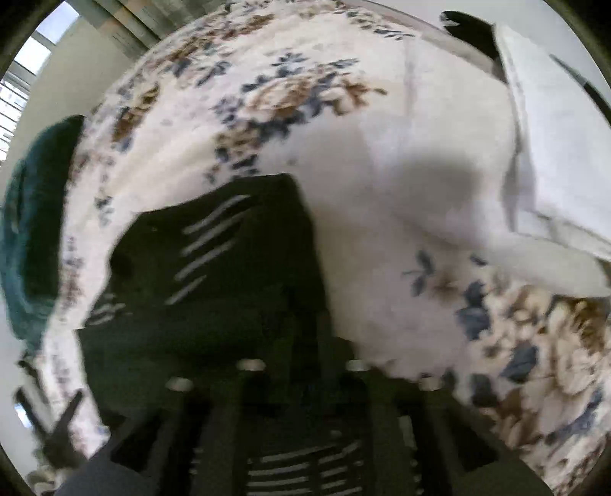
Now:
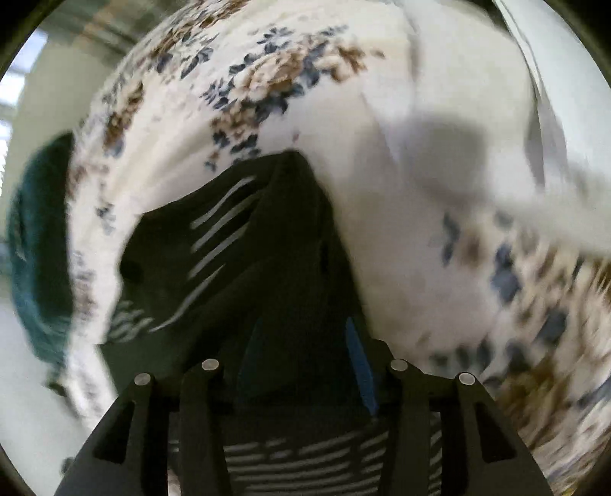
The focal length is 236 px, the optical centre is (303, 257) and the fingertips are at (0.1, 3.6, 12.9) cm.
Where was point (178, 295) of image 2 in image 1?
[161, 295]
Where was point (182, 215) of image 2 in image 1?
[177, 220]
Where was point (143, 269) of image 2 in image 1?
[133, 265]
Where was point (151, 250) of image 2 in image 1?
[143, 248]
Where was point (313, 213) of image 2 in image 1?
[296, 237]
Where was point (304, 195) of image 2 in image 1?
[291, 219]
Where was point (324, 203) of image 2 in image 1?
[308, 229]
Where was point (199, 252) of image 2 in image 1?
[188, 258]
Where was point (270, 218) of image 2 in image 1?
[259, 234]
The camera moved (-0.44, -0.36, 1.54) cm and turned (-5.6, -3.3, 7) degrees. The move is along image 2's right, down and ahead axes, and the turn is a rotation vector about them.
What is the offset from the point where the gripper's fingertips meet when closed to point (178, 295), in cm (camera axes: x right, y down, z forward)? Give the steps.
Match in image 1: (161, 295)
Lens distortion: too large to triangulate
Depth by eye ≈ 25.0 cm
Right of the camera ≈ -14.9 cm
Down from the camera ≈ 4.5 cm
Offset = (right, down, depth) - fingertips = (-14.9, 4.5, 25.0) - (0.1, 3.6, 12.9) = (-15.0, 0.9, 12.1) cm
If I closed now, would that point be between the fingertips? no
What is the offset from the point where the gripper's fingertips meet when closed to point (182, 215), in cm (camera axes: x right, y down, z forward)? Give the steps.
Match in image 1: (177, 220)
Lens distortion: too large to triangulate
Depth by eye ≈ 24.5 cm
Right of the camera ≈ -14.1 cm
Down from the camera ≈ -4.9 cm
Offset = (right, down, depth) - fingertips = (-14.1, -4.9, 24.5) - (0.1, 3.6, 12.9) = (-14.2, -8.5, 11.6) cm
If I closed now, would that point be between the fingertips? no
